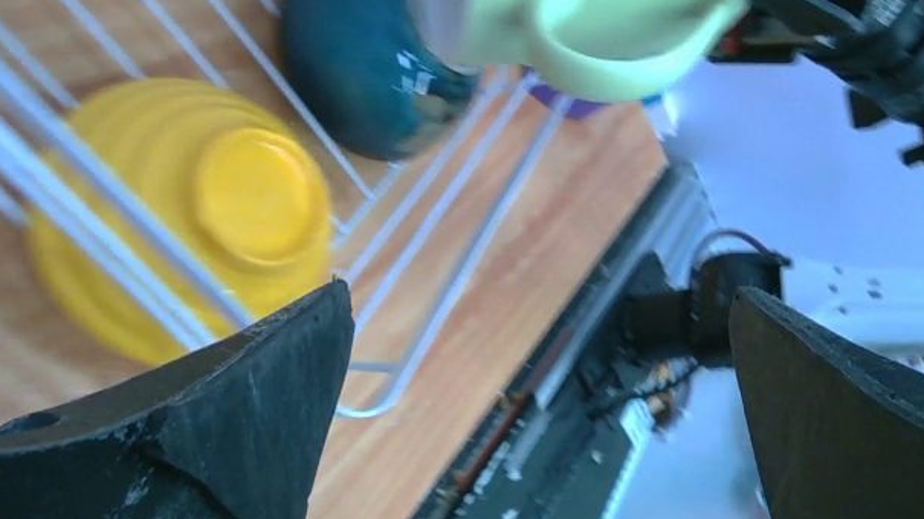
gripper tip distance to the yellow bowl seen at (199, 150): 165 mm
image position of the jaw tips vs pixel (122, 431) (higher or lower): higher
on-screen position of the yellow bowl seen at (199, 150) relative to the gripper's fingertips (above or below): above
